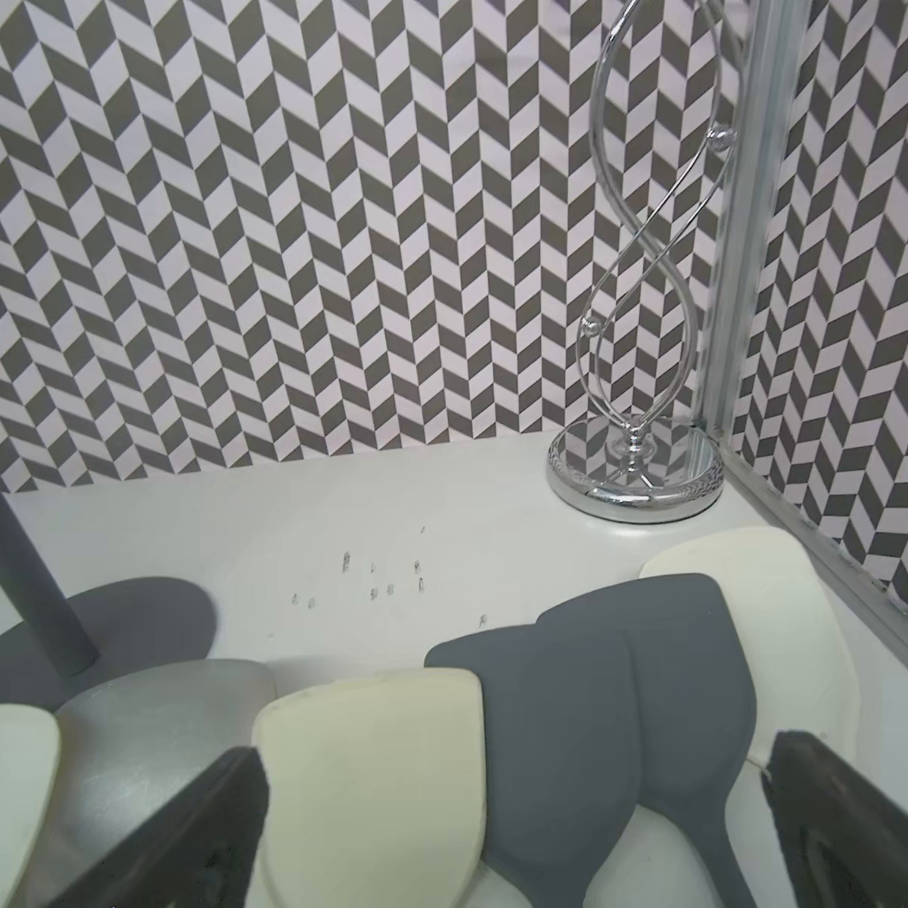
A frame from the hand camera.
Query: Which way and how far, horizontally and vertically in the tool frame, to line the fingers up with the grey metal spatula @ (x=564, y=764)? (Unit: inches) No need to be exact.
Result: 1in right / 4in down.
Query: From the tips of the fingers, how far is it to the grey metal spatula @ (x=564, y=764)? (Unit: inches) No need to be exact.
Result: 5in.
